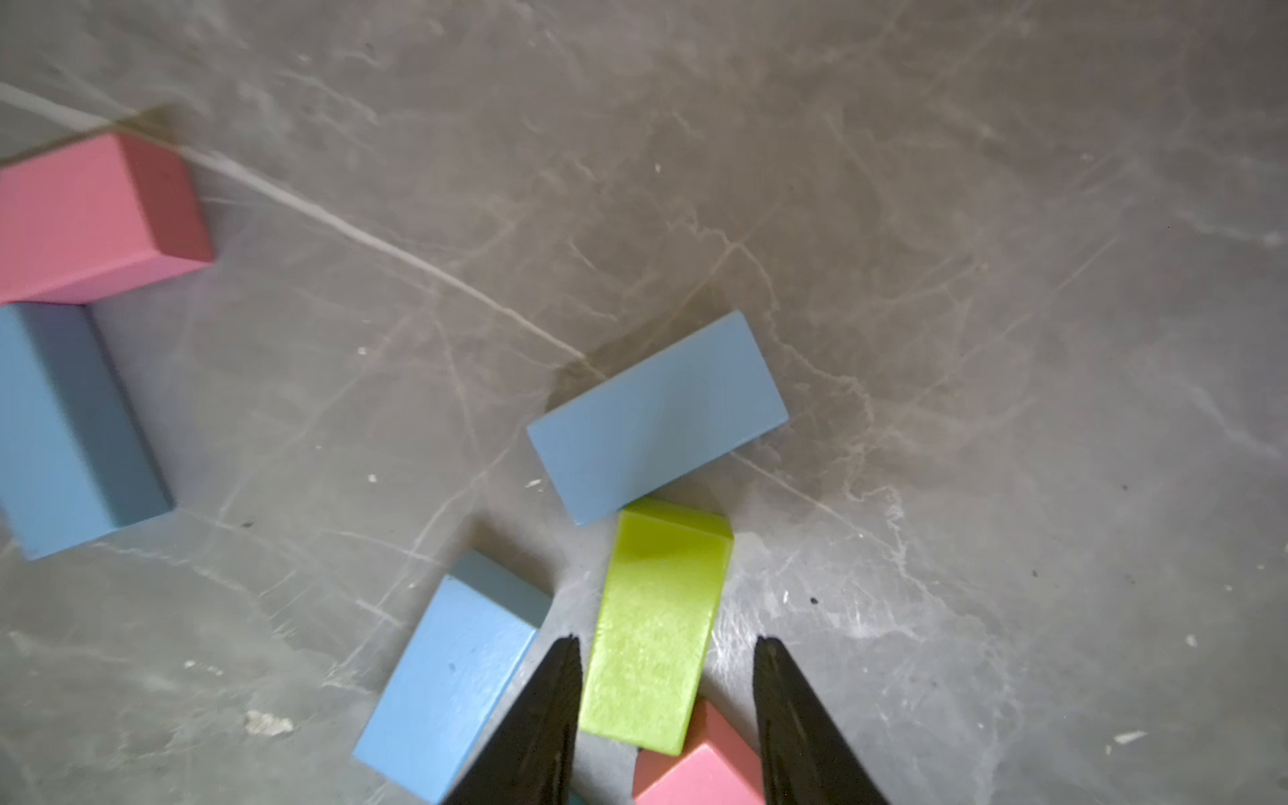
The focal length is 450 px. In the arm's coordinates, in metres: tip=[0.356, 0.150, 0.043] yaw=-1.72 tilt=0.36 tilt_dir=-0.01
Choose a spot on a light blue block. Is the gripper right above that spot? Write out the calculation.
Light blue block: at (691, 404)
Going straight down, the gripper lands at: (663, 617)
Error right in the image ~ 0.006 m
Error up in the image ~ 0.048 m
Image right, in the arm's axes = (cos(yaw), sin(yaw)) = (cos(-1.72), sin(-1.72)) = (-0.149, -0.989)
Image up, in the arm's axes = (-sin(yaw), cos(yaw)) = (0.989, -0.149)
Move = error right * image right + error up * image up = 0.006 * (-0.149, -0.989) + 0.048 * (0.989, -0.149) = (0.047, -0.013) m
New position = tip + move = (0.356, 0.150) + (0.047, -0.013) = (0.403, 0.137) m
Length of the move = sqrt(0.047**2 + (-0.013)**2) = 0.049 m
Lined up (within 0.02 m)? 0.049 >= 0.02, so no
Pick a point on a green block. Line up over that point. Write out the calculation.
Green block: at (668, 565)
Going straight down, the gripper lands at: (663, 617)
Error right in the image ~ 0.000 m
Error up in the image ~ 0.012 m
Image right, in the arm's axes = (cos(yaw), sin(yaw)) = (cos(-1.72), sin(-1.72)) = (-0.149, -0.989)
Image up, in the arm's axes = (-sin(yaw), cos(yaw)) = (0.989, -0.149)
Move = error right * image right + error up * image up = 0.000 * (-0.149, -0.989) + 0.012 * (0.989, -0.149) = (0.012, -0.002) m
New position = tip + move = (0.356, 0.150) + (0.012, -0.002) = (0.368, 0.148) m
Length of the move = sqrt(0.012**2 + (-0.002)**2) = 0.012 m
Lined up already (within 0.02 m)? 0.012 < 0.02, so yes
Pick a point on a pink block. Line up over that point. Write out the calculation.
Pink block: at (713, 775)
Going straight down, the gripper lands at: (663, 617)
Error right in the image ~ 0.013 m
Error up in the image ~ -0.047 m
Image right, in the arm's axes = (cos(yaw), sin(yaw)) = (cos(-1.72), sin(-1.72)) = (-0.149, -0.989)
Image up, in the arm's axes = (-sin(yaw), cos(yaw)) = (0.989, -0.149)
Move = error right * image right + error up * image up = 0.013 * (-0.149, -0.989) + (-0.047) * (0.989, -0.149) = (-0.048, -0.006) m
New position = tip + move = (0.356, 0.150) + (-0.048, -0.006) = (0.308, 0.144) m
Length of the move = sqrt((-0.048)**2 + (-0.006)**2) = 0.048 m
Lined up already (within 0.02 m)? 0.048 >= 0.02, so no
